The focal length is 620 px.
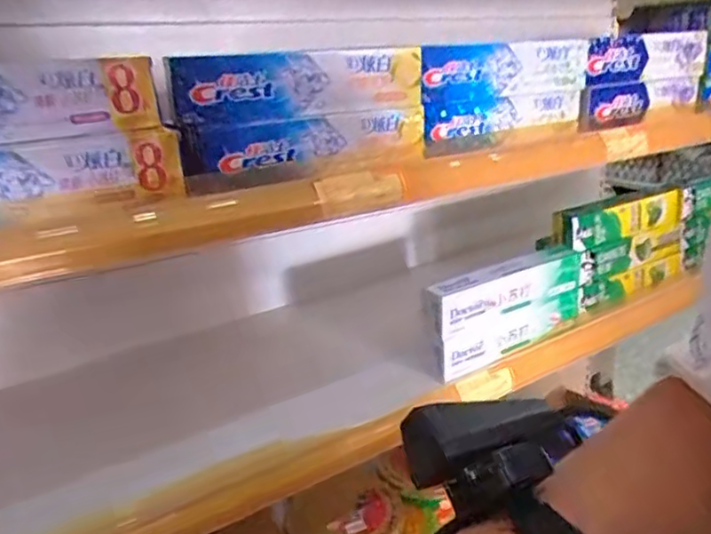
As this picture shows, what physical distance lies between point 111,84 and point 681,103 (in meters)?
0.742

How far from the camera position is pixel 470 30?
112.2 centimetres

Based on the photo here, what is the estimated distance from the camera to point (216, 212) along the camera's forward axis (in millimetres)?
515

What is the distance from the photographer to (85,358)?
85.3 cm

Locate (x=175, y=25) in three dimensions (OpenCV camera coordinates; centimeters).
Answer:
(-21.8, -29.3, 76.1)

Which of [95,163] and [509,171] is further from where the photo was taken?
[509,171]

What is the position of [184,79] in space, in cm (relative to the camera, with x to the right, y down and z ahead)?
(-14.2, -15.6, 52.2)

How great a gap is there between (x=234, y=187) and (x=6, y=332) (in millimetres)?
441

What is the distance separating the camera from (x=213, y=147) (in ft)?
1.722

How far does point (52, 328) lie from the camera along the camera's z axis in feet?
2.672

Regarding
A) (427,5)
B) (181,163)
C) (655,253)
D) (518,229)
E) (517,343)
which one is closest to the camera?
(181,163)

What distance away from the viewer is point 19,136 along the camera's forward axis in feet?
1.497

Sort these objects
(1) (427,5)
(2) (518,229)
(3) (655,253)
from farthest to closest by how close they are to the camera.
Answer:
(2) (518,229) > (1) (427,5) > (3) (655,253)

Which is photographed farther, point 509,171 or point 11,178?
point 509,171

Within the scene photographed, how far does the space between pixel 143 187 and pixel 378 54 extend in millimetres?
251

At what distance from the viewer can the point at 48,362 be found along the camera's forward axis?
2.713ft

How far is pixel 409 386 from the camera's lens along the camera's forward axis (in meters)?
0.749

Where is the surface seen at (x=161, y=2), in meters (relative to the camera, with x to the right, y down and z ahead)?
(-0.236, -0.322, 0.763)

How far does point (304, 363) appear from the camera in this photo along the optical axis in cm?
101.1

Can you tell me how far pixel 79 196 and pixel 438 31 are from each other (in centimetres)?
79.0

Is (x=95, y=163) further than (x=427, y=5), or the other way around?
(x=427, y=5)

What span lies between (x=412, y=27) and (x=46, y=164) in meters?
0.740

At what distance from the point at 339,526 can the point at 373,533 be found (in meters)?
0.041
